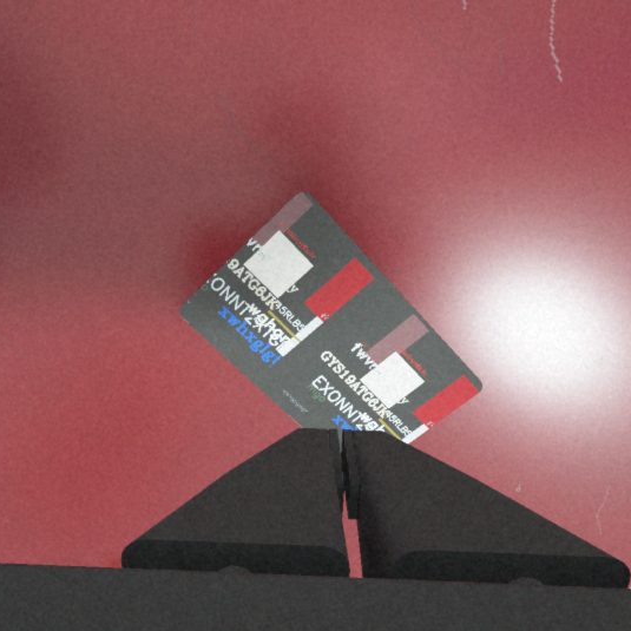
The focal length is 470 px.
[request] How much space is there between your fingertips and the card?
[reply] 4.4 cm
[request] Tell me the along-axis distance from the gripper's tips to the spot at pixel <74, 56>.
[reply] 4.1 cm
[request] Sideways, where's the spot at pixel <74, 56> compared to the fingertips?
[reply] left: 6.9 cm
